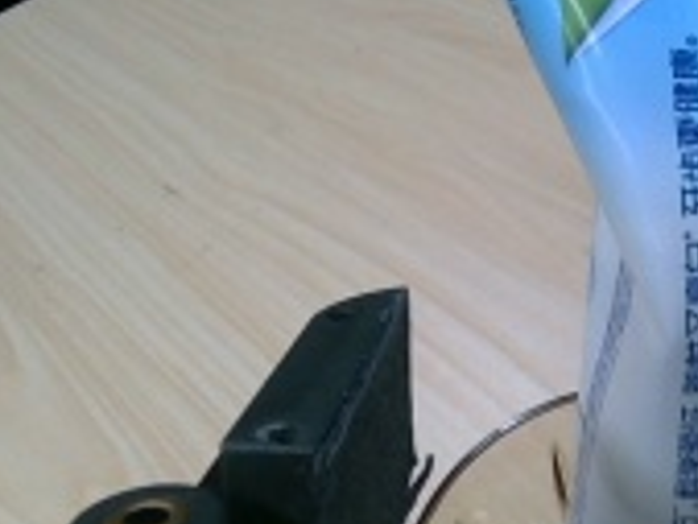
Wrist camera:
Seen from the camera, the toothpaste tube seen at (695, 208) lies at a depth of 9.8 cm.
The depth of the surface at (212, 10) is 49.7 cm.
The depth of the surface at (452, 10) is 44.0 cm.
In this image, the depth of the surface at (410, 233) is roughly 34.1 cm.
